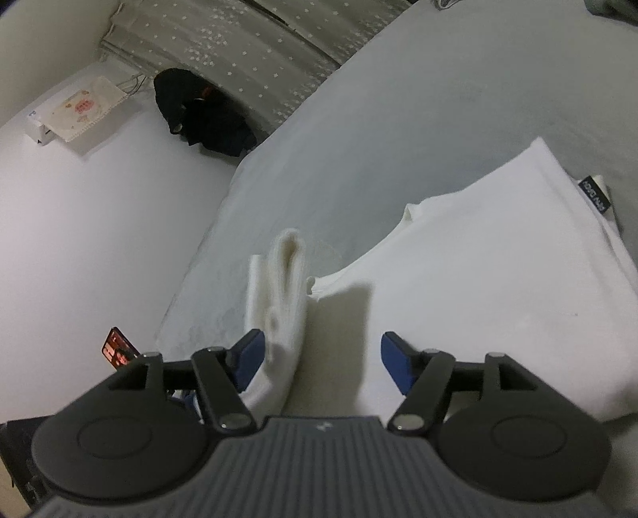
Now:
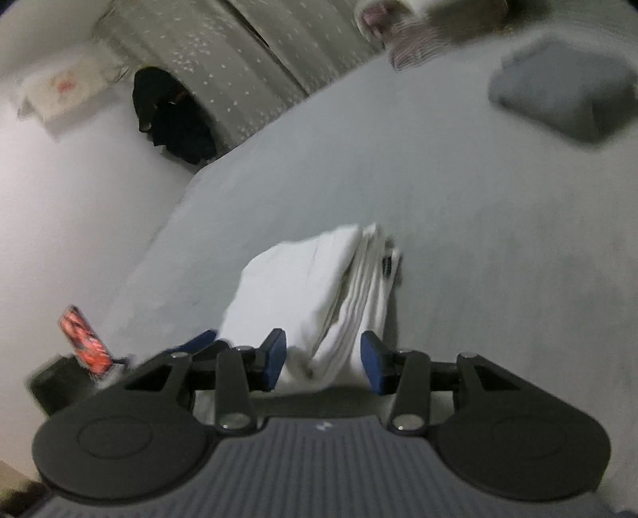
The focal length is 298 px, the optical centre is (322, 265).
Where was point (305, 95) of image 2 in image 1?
[337, 65]
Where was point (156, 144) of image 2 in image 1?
[191, 143]
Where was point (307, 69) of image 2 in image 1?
[332, 39]
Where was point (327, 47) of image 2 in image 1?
[348, 14]
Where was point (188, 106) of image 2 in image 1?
[216, 100]
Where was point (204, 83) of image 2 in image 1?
[228, 74]
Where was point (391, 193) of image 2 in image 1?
[535, 111]
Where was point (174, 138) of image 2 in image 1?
[208, 134]
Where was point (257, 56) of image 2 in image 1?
[278, 36]
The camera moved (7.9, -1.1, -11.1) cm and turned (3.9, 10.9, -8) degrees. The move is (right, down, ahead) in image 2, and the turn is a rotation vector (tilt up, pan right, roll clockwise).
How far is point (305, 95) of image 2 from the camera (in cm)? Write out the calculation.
Same point in image 1: (337, 65)
Lens distortion: too large to triangulate
Depth ≈ 216.1 cm
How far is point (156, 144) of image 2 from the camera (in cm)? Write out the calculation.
Same point in image 1: (191, 143)
Lens distortion: too large to triangulate
Depth ≈ 217.4 cm
